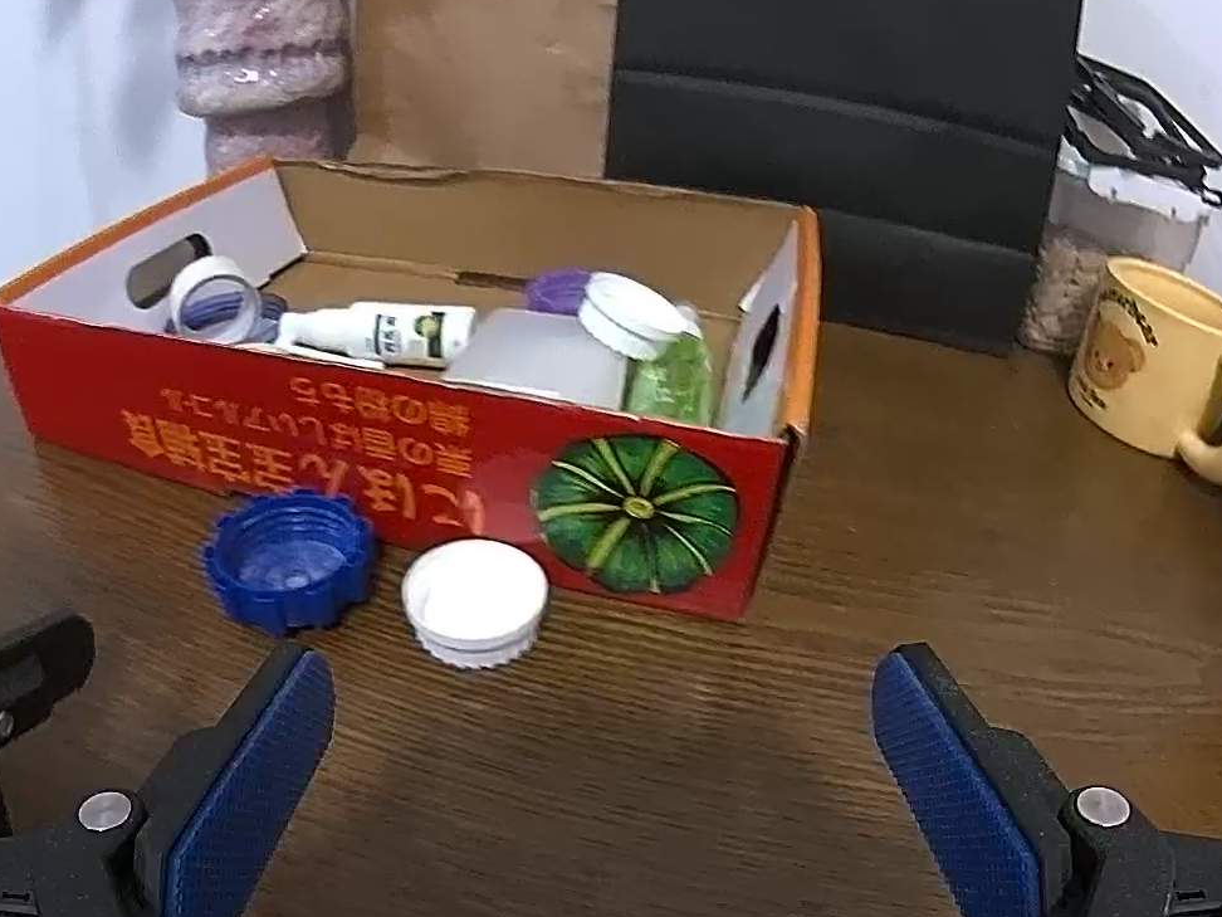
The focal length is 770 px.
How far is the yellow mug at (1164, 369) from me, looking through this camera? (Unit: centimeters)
30.4
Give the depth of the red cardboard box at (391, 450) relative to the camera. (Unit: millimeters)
222
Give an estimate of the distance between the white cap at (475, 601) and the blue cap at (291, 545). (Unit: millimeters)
69
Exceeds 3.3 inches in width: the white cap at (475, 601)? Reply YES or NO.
NO.
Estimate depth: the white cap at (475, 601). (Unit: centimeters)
21.0
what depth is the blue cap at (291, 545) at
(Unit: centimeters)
23.1
